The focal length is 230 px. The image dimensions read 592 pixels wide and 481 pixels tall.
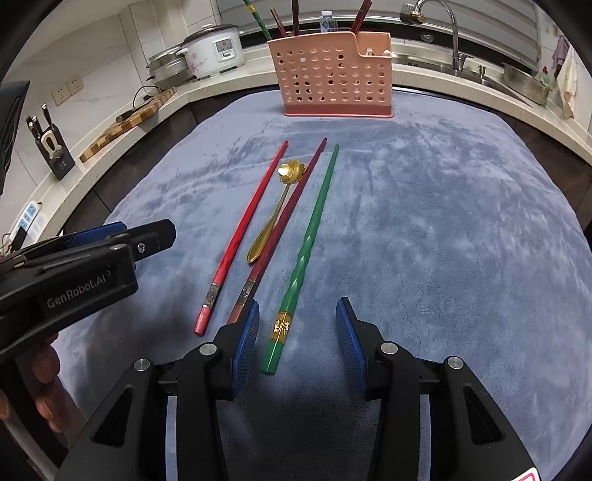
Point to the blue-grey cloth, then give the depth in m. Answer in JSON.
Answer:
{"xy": [425, 229], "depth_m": 0.158}

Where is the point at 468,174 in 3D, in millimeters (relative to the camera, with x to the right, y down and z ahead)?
(183, -79, 184)

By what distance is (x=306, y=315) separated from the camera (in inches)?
5.42

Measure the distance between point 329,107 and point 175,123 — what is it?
1.760 ft

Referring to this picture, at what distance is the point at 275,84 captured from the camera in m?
0.498

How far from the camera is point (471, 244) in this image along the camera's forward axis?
141 mm

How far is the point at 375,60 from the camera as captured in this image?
226 millimetres

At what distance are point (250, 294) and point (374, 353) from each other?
0.310 ft

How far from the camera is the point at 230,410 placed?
0.107m

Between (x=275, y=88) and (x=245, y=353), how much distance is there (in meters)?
0.633

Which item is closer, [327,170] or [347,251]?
[347,251]

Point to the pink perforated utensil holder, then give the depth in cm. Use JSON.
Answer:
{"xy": [333, 74], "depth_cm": 26.1}

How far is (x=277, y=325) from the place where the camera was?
133mm

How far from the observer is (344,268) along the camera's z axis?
153 millimetres

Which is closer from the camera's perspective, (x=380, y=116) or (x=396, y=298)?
(x=396, y=298)

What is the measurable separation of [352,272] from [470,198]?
0.142 meters

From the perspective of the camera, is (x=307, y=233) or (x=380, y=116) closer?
(x=307, y=233)

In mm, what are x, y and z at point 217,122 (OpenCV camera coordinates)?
(-163, -259, 398)

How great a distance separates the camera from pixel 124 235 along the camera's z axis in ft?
0.288
